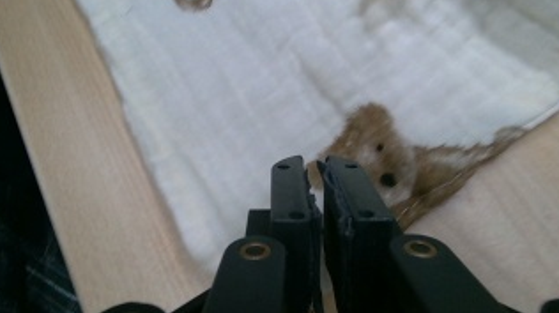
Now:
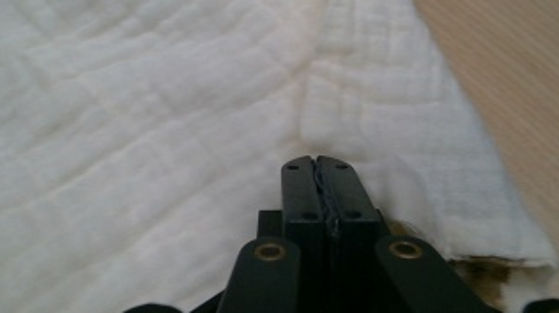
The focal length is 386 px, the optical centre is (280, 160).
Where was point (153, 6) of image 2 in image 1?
out of view
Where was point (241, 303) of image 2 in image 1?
on the gripper
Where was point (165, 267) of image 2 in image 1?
[442, 12]
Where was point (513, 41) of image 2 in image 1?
out of view
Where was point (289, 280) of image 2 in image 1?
on the gripper
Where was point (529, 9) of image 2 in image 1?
out of view
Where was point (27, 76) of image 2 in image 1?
out of view
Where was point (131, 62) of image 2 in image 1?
out of view
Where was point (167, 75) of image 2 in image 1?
out of view
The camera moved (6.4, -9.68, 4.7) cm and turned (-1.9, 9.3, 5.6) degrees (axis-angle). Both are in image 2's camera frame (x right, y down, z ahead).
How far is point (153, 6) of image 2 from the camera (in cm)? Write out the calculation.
In image 1: out of view, so can't triangulate
Depth by eye ≈ 14.0 cm
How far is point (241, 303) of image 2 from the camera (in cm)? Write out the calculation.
In image 1: it moves with the camera, so can't triangulate
Depth by eye ≈ 5.5 cm
